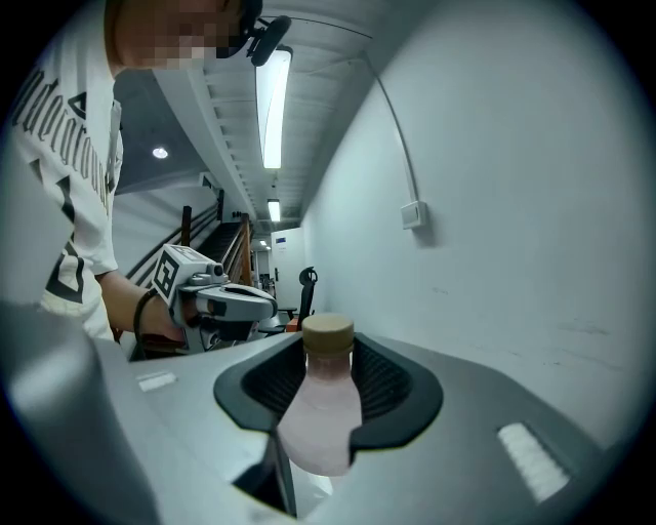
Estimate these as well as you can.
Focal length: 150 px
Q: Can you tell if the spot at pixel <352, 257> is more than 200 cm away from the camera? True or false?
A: false
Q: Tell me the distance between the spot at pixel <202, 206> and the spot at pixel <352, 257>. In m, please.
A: Estimated: 4.94 m.
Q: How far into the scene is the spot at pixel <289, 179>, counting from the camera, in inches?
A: Somewhere near 98 in.
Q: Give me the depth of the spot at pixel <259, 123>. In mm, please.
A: Its depth is about 895 mm.
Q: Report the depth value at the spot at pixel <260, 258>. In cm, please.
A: That's 474 cm.
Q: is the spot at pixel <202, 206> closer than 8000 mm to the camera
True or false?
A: true
